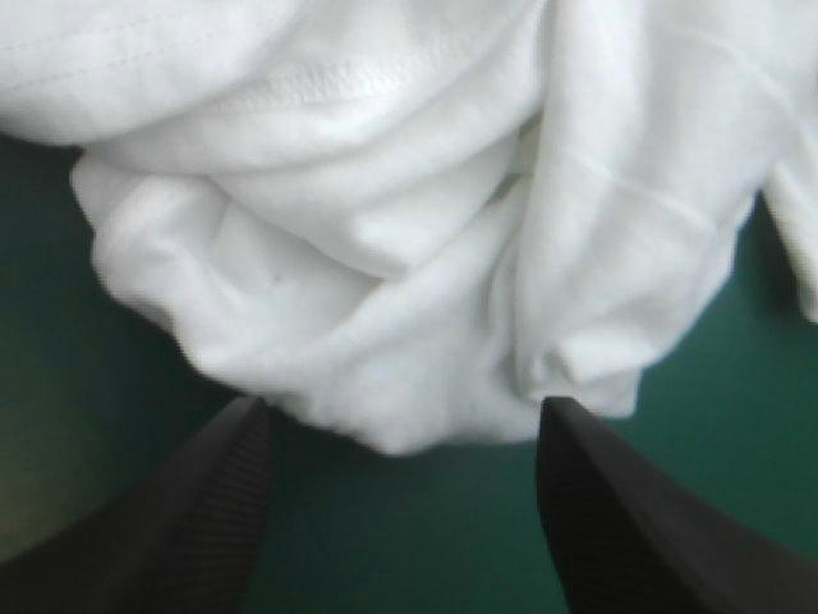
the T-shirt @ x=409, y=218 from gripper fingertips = 0.051 m
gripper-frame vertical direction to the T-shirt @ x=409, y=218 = up
